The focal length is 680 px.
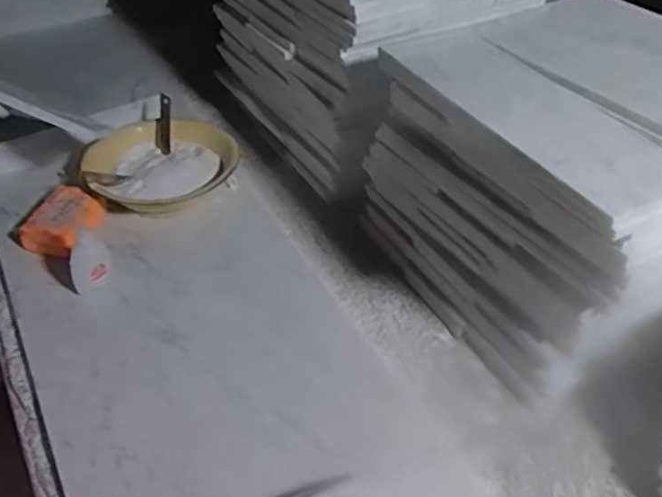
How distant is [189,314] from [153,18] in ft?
2.324

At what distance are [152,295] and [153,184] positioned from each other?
17.2cm

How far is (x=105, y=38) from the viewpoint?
1243mm

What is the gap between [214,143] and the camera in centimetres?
89.6

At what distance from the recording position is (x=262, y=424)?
61.6 cm

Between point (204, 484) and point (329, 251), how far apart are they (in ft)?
1.071

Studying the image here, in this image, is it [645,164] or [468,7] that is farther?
[468,7]

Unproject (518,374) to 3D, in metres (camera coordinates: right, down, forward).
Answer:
(0.177, 0.118, 0.641)

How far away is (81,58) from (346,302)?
2.573ft

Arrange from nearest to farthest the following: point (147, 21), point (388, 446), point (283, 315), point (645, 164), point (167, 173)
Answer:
1. point (645, 164)
2. point (388, 446)
3. point (283, 315)
4. point (167, 173)
5. point (147, 21)

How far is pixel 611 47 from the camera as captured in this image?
655 mm

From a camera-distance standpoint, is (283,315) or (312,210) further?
(312,210)

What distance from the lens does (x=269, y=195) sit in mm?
874

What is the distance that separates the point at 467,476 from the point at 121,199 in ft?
1.632

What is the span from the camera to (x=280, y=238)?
0.819 meters

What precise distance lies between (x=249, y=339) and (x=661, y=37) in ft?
1.667

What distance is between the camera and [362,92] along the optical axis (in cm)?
76.5

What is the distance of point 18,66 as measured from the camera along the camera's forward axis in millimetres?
1204

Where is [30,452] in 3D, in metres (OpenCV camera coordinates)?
(-0.266, 0.180, 0.597)

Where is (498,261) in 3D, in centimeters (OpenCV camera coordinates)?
(15.7, 1.2, 64.2)

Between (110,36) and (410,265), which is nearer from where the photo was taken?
(410,265)

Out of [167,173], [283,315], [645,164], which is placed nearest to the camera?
[645,164]

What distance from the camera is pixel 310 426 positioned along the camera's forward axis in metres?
0.616
